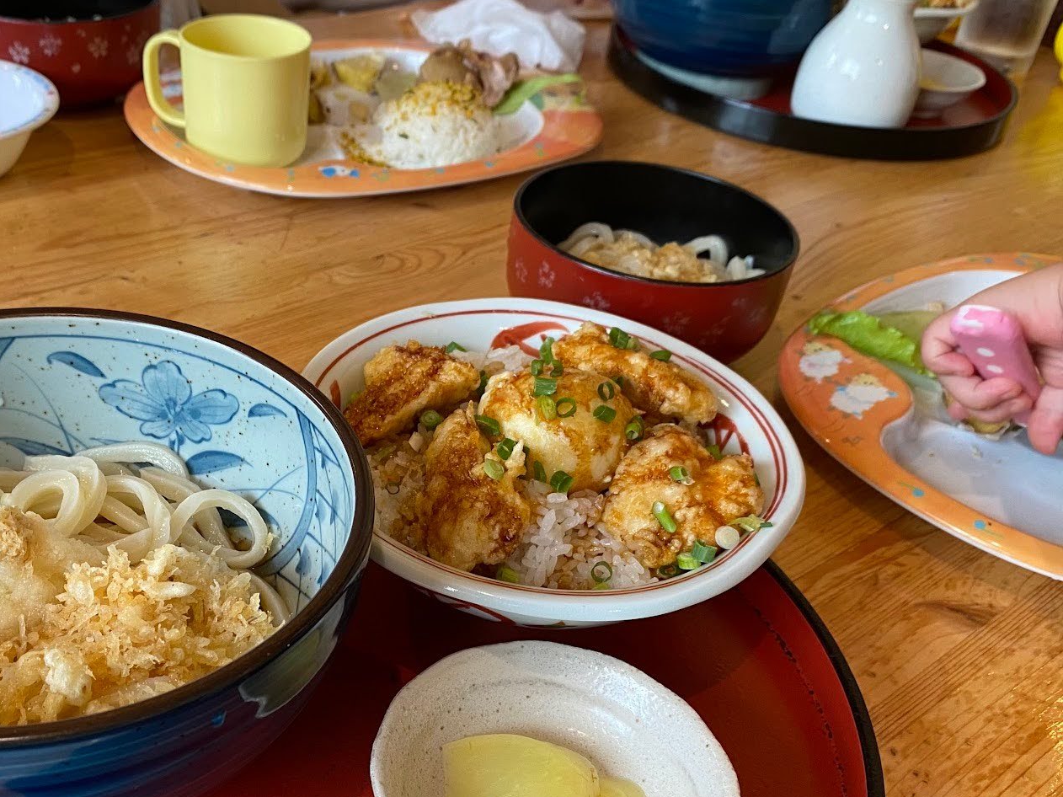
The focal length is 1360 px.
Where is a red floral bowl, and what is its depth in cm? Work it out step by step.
Pixel: (660, 221)
Edges: (512, 216), (787, 279)
Size in the image = √((787 - 512)² + (279 - 216)²) = 282 px
True size ≈ 11.8 cm
Depth = focal length × true size / size in the image = 1360 × 11.8 / 282 = 56.9 cm
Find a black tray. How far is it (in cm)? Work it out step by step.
Pixel: (827, 137)
Edges: (609, 64), (1001, 133)
Size in the image = √((1001 - 609)² + (133 - 64)²) = 398 px
True size ≈ 23.3 cm
Depth = focal length × true size / size in the image = 1360 × 23.3 / 398 = 79.6 cm
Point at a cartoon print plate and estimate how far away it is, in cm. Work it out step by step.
Pixel: (346, 178)
Edges: (152, 149), (601, 129)
Size in the image = √((601 - 152)² + (149 - 129)²) = 449 px
True size ≈ 23.5 cm
Depth = focal length × true size / size in the image = 1360 × 23.5 / 449 = 71.2 cm
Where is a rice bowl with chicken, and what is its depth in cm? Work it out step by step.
Pixel: (561, 461)
Edges: (306, 371), (791, 521)
Size in the image = √((791 - 306)² + (521 - 371)²) = 508 px
True size ≈ 17.2 cm
Depth = focal length × true size / size in the image = 1360 × 17.2 / 508 = 46.0 cm
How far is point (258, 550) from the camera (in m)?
0.423
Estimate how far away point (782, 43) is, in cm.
77.2
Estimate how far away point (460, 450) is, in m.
0.454
